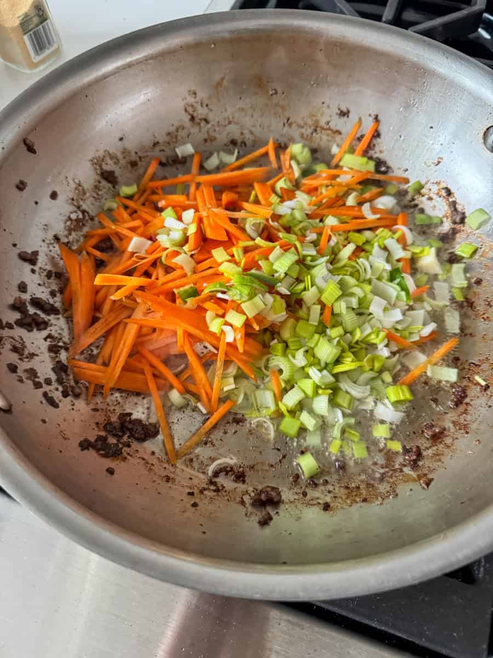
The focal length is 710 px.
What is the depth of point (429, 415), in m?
0.410
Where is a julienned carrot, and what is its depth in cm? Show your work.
Location: (160, 414)
Edges: (144, 361), (175, 463)
Size in pixels = √((175 - 144)² + (463 - 361)²) = 107 px
Actual size ≈ 6.0 cm
Distance = focal length × actual size / size in pixels = 710 × 6.0 / 107 = 39.8 cm
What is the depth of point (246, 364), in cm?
41.0
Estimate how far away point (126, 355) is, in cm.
40.2
